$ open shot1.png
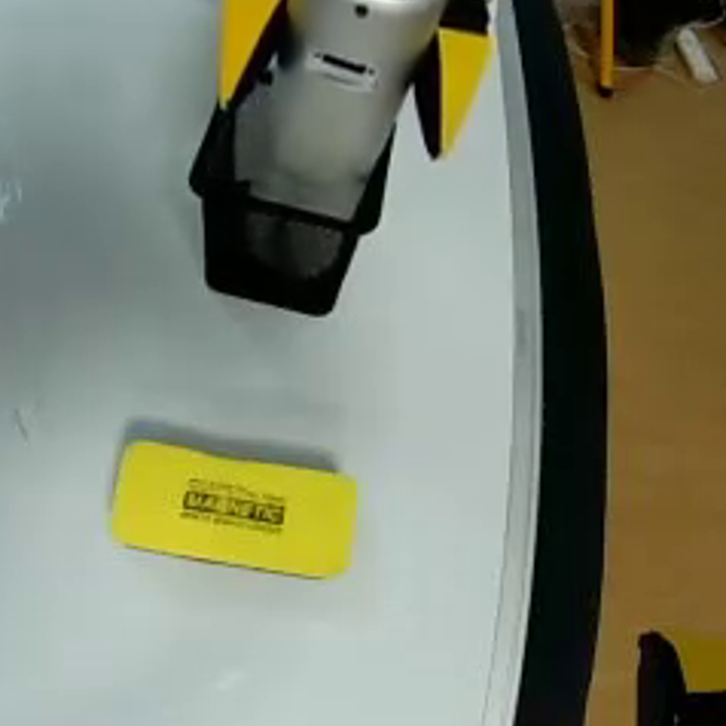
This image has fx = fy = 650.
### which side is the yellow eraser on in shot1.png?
left

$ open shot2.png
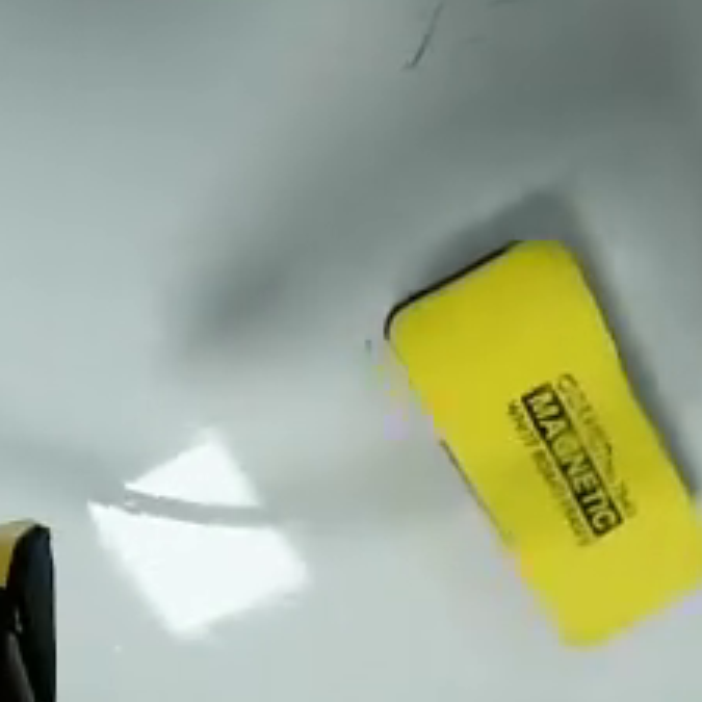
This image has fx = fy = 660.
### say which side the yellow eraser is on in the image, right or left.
right

